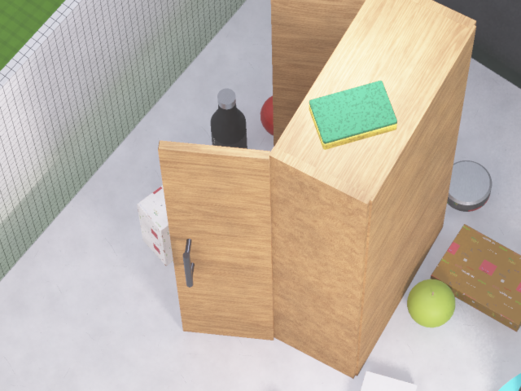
**Tell me how far it is between the spot at pixel (505,191) and the box at (483,275). Answer in a sentence.**
Between the spot at pixel (505,191) and the box at (483,275), the distance is 18cm.

**Tell me if the bottle at (228,122) is farther away than the sponge at (352,115). Write 1 for yes and 0 for no.**
1

**Give the depth of the box at (483,275) relative to the camera. Answer in a sentence.**
The distance between the lens and the box at (483,275) is 332cm.

**What's the depth to the spot at pixel (505,191)? Answer in a sentence.**
The estimated depth of the spot at pixel (505,191) from the camera is 342cm.

